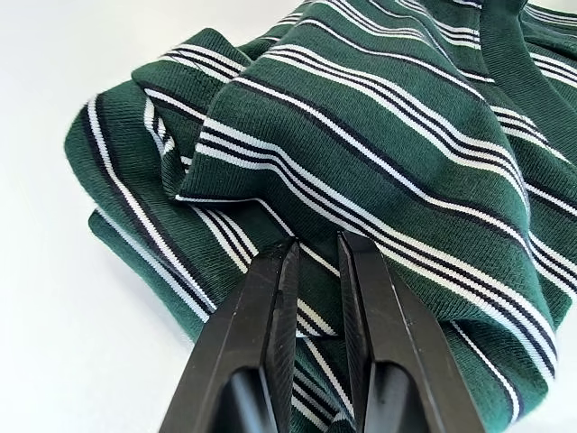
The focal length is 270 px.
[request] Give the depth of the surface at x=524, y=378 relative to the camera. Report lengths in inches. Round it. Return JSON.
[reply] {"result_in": 3}
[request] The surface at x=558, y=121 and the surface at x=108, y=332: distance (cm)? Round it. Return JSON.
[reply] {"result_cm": 21}
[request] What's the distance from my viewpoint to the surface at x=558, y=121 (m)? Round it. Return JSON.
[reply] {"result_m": 0.12}
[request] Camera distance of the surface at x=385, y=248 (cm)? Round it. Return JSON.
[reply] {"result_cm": 9}
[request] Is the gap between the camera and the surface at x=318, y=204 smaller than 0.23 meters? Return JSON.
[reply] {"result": true}
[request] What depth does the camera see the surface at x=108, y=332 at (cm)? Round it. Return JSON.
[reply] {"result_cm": 10}
